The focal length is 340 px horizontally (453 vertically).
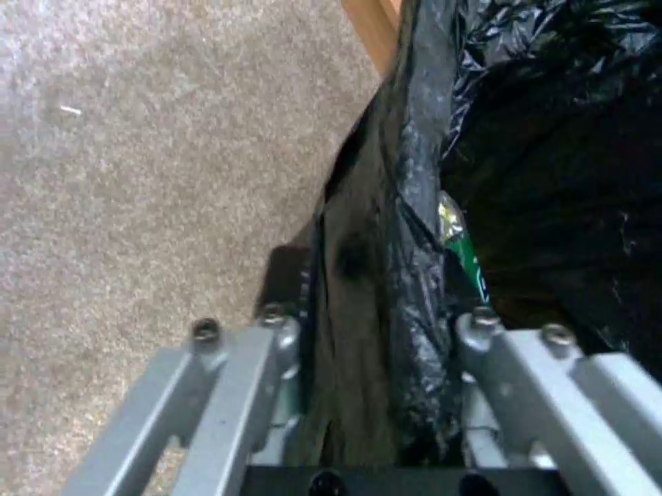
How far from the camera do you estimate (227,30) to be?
0.36m

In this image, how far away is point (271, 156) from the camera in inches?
14.02

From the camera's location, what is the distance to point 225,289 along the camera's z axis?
0.30 m

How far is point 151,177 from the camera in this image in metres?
0.30

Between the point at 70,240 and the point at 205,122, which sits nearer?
the point at 70,240

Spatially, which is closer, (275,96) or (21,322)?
(21,322)

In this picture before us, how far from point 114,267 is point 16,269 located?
5.9 centimetres

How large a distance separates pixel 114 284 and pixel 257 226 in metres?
0.12

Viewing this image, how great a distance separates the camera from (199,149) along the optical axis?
12.67 inches

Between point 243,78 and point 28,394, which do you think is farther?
point 243,78

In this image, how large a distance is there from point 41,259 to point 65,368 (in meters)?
0.06

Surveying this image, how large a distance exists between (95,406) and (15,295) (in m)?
0.08

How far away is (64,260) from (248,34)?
0.25m

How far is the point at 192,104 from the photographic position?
32.8 cm

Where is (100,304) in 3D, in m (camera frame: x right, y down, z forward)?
(-0.177, 0.033, 0.258)

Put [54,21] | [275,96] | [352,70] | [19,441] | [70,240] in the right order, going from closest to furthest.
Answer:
[19,441]
[70,240]
[54,21]
[275,96]
[352,70]

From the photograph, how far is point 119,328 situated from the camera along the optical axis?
0.857 feet

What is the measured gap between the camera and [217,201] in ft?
1.05

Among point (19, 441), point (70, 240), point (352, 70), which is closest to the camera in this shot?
point (19, 441)

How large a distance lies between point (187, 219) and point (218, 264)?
41mm

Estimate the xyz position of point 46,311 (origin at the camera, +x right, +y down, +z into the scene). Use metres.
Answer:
(-0.205, 0.035, 0.243)

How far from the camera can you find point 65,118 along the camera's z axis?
0.28 metres

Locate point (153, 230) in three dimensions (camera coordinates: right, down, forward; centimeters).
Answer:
(-15.1, -1.1, 28.8)
